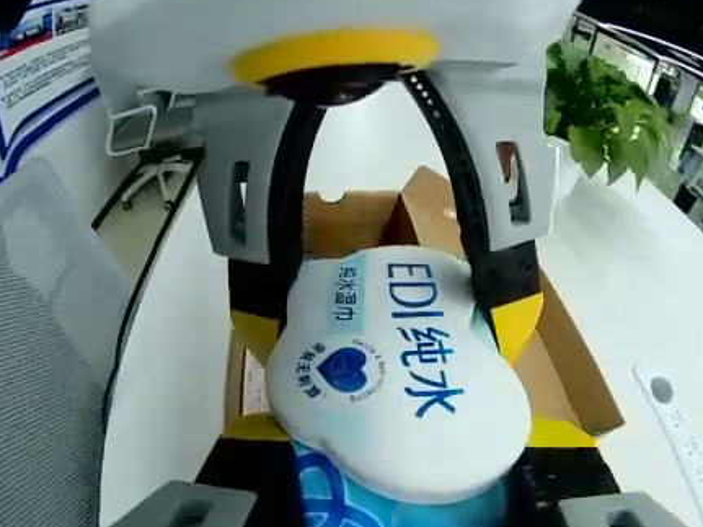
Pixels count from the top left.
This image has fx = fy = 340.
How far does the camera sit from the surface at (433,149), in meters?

0.696m.

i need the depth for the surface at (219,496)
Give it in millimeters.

56mm.

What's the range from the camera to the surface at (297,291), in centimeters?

11.9cm.

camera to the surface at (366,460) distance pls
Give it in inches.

2.8in.

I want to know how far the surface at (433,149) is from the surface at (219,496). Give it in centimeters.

73.2cm.

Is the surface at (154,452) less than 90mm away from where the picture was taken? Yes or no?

No.

